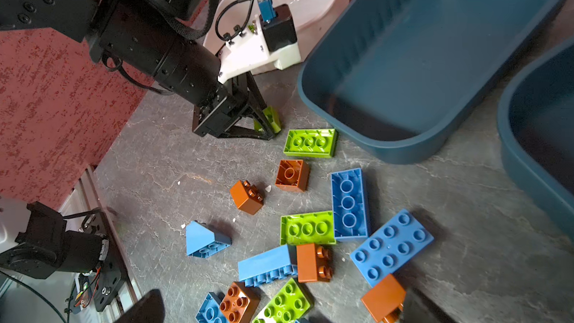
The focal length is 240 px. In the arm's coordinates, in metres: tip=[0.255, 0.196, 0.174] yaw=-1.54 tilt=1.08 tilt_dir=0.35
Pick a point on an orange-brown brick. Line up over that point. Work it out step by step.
Orange-brown brick: at (382, 299)
Where the gripper would land: (368, 309)
Gap right in the image ~ 0.018 m
Gap up in the image ~ 0.006 m
Image right, in the arm's axes = (cos(yaw), sin(yaw)) = (cos(-1.54), sin(-1.54)) = (0.031, -1.000)
Image up, in the arm's axes = (-sin(yaw), cos(yaw)) = (1.000, 0.031)
Move = gap right * image right + gap up * image up = 0.018 * (0.031, -1.000) + 0.006 * (1.000, 0.031) = (0.007, -0.018) m
New position = tip + move = (0.255, 0.196) + (0.007, -0.018) = (0.262, 0.178) m
Distance to move = sqrt(0.007**2 + (-0.018)**2) = 0.019 m
Lined up to begin with (within 0.02 m)? 0.019 < 0.02, so yes
